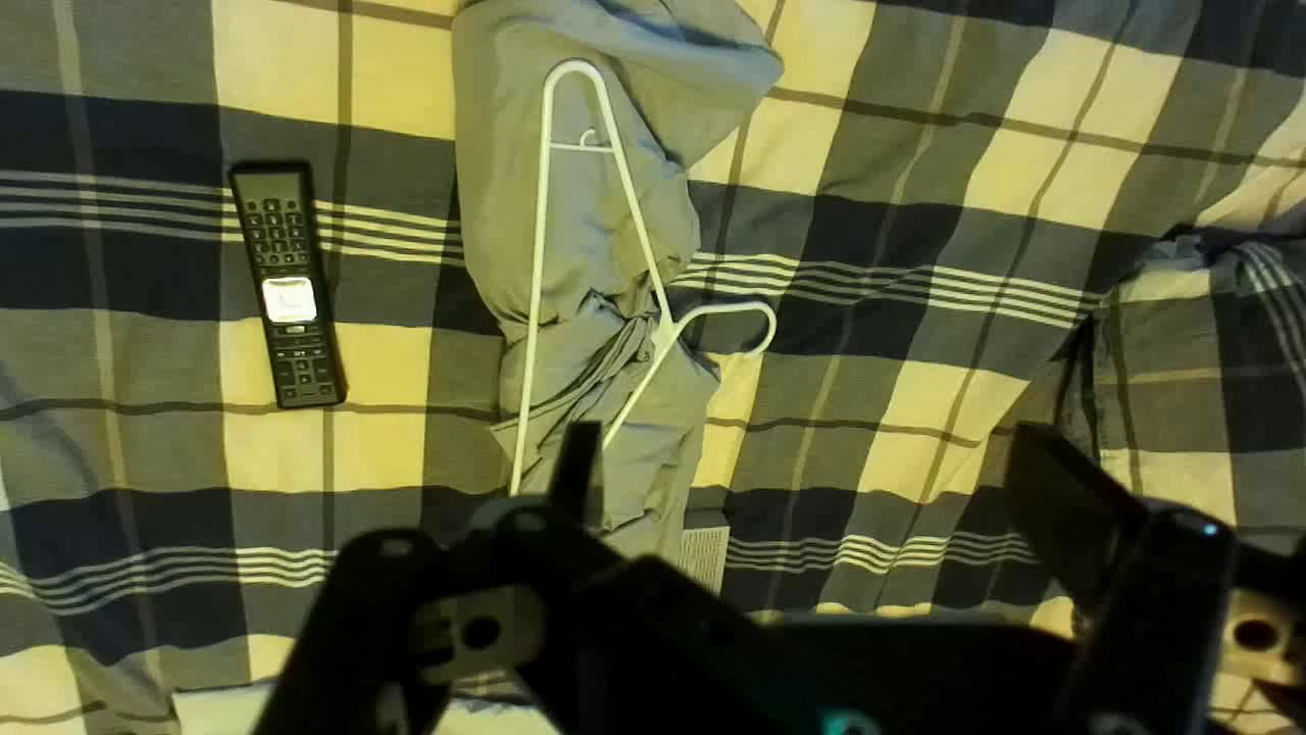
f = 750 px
The width across the remote at pixel column 269, row 185 works out to 48 millimeters.
Seen from the camera, the remote at pixel column 269, row 185 lies at a depth of 528 millimeters.
Measured end to end, the remote at pixel column 269, row 185 is approximately 190 millimeters.
